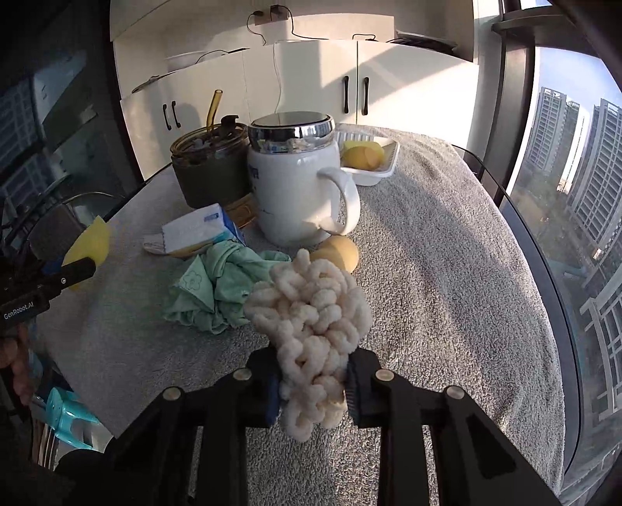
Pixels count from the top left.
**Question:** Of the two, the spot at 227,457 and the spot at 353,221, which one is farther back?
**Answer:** the spot at 353,221

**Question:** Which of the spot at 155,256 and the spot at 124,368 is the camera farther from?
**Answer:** the spot at 155,256

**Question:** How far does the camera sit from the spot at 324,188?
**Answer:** 8 inches

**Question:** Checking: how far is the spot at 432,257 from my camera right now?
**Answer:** 9 inches

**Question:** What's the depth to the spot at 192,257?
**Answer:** 7 inches

